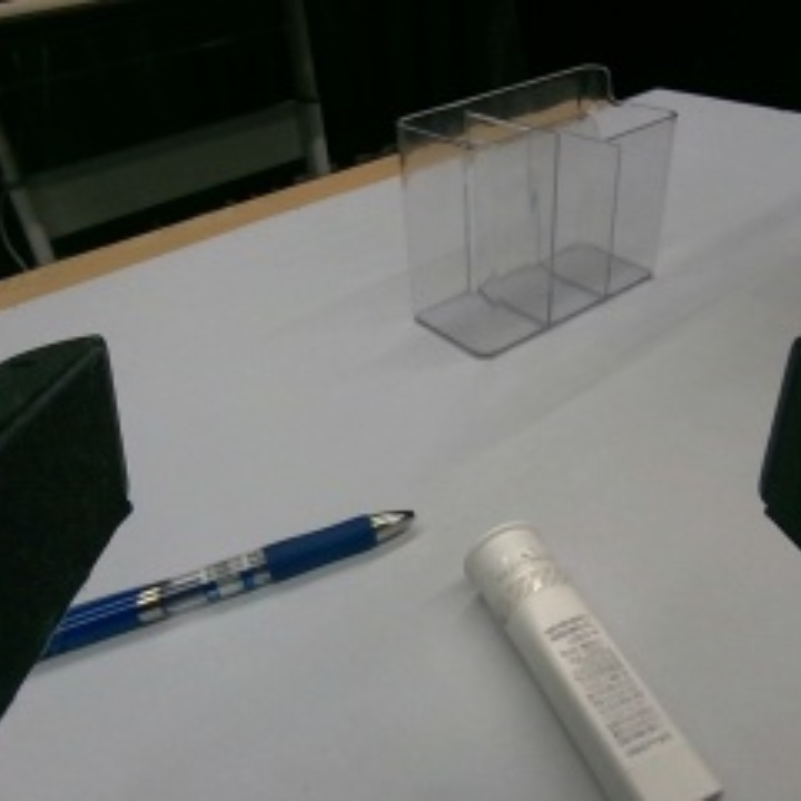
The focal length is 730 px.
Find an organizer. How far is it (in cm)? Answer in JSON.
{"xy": [532, 161], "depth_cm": 29.4}
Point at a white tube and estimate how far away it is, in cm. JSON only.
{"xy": [645, 765], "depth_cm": 16.8}
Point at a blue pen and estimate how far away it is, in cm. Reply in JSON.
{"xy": [145, 605], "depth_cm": 23.8}
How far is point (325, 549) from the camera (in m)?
0.251
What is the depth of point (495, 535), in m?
0.226
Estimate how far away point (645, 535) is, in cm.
25.1
